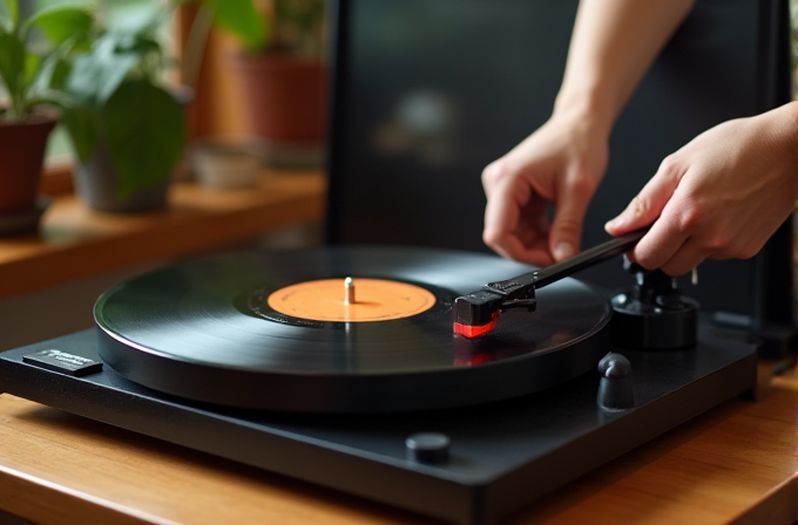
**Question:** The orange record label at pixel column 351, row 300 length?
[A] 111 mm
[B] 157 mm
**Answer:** A

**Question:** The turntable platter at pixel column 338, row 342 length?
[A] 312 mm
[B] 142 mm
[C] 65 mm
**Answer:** A

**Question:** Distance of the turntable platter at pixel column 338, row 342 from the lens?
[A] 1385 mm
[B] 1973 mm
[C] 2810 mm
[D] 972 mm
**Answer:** D

